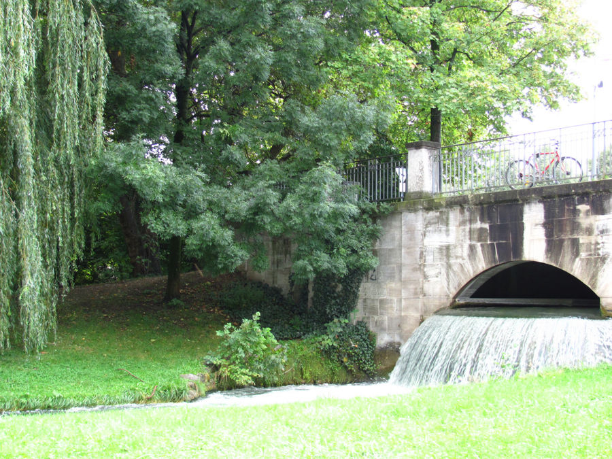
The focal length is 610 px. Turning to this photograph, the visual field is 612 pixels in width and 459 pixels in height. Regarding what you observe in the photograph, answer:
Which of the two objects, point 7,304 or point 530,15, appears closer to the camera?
point 7,304

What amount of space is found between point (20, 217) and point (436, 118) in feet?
34.5

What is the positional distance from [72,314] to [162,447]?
29.9 ft

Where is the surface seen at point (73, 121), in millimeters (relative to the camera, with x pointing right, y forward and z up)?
(-3755, 9789, 1748)

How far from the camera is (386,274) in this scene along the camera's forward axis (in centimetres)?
1330

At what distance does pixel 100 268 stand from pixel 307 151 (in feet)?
39.5

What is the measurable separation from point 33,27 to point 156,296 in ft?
24.8

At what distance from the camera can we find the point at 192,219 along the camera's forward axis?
10906 millimetres

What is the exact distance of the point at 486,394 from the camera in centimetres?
649

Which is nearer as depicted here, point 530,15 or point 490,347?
point 490,347

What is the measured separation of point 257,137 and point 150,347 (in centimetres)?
467

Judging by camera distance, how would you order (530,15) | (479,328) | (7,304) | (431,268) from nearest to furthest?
(7,304) < (479,328) < (431,268) < (530,15)

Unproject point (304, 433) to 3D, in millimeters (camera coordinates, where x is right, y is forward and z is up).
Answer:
(-9, 5332, -1797)

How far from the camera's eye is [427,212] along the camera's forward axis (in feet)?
41.7

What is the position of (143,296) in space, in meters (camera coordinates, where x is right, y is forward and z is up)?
(-4.08, 15.15, -1.67)

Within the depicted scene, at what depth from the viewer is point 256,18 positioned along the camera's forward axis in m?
12.0

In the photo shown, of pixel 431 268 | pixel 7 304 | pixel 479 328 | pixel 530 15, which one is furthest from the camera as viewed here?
pixel 530 15

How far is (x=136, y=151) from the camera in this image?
10.4m

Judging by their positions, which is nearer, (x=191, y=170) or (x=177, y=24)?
(x=191, y=170)

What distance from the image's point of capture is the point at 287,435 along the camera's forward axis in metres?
5.30

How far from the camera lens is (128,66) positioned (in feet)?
48.6

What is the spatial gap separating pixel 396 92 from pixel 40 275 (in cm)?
897

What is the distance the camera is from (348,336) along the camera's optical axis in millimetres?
13070
